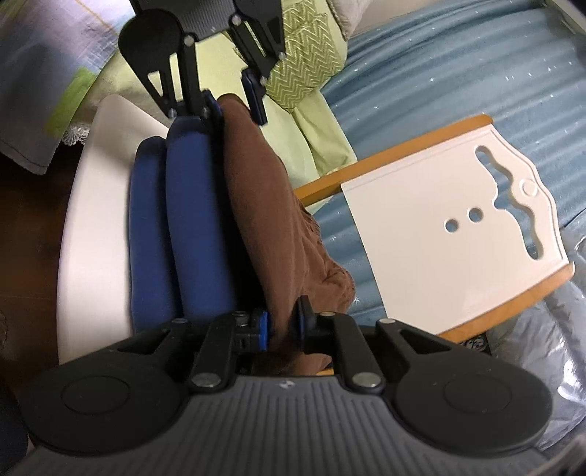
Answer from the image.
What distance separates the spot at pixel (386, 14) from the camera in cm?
111.4 cm
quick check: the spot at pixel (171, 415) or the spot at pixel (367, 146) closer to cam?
The spot at pixel (171, 415)
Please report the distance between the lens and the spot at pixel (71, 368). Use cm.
4.8 cm
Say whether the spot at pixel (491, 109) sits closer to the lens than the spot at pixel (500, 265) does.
Nope
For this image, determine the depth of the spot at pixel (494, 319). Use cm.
33.1 cm
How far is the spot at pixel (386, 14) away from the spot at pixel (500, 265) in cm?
157.8 cm
